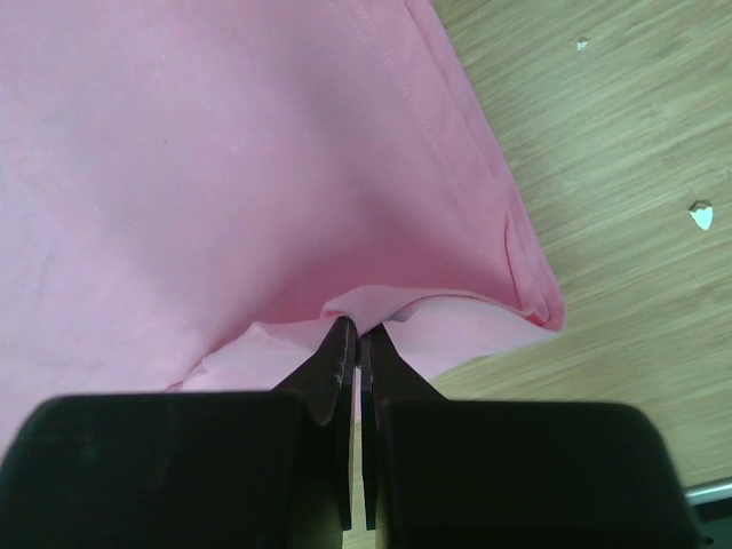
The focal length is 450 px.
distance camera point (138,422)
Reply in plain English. About 0.033 meters.
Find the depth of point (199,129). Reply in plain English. Roughly 0.209 meters.
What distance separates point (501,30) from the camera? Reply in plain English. 0.176 meters, roughly.
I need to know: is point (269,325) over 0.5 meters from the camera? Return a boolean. False
